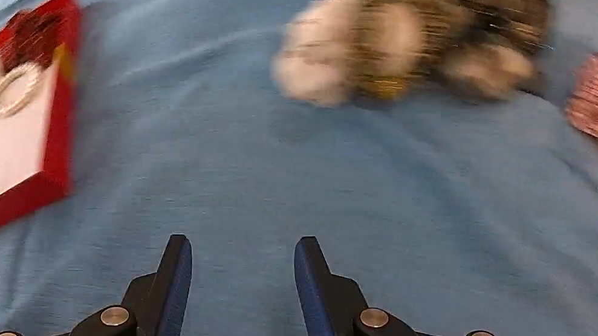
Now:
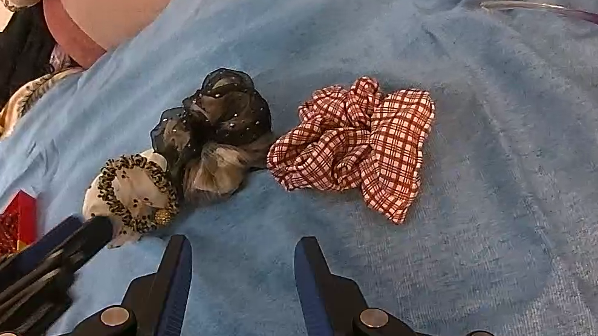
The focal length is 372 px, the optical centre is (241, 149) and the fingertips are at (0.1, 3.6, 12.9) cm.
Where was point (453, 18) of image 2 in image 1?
out of view
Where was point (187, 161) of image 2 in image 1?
[459, 38]
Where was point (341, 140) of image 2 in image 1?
out of view
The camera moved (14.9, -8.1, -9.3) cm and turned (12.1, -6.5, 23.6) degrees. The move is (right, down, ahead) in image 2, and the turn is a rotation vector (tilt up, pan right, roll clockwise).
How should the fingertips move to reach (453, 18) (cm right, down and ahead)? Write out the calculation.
In image 1: out of view, so can't triangulate
Depth by eye ≈ 19.8 cm
Right of the camera ≈ 13.5 cm
Down from the camera ≈ -8.3 cm
From the fingertips = (right, down, depth) - fingertips = (13.5, -8.3, 19.8) - (0.1, 3.6, 12.9) = (13.4, -11.9, 6.9) cm
Would closing now pinch that exact spot? no
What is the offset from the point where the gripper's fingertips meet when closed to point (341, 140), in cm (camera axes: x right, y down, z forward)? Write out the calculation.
In image 1: out of view, so can't triangulate
Depth by eye ≈ 18.9 cm
Right of the camera = (x - centre x) · depth / focal length = (341 - 241) · 18.9 / 372 = 5.1 cm
Down from the camera = (y - centre y) · depth / focal length = (140 - 149) · 18.9 / 372 = -0.5 cm
From the fingertips = (right, down, depth) - fingertips = (5.1, -0.5, 18.9) - (0.1, 3.6, 12.9) = (5.0, -4.1, 6.0) cm
Would closing now pinch that exact spot? no
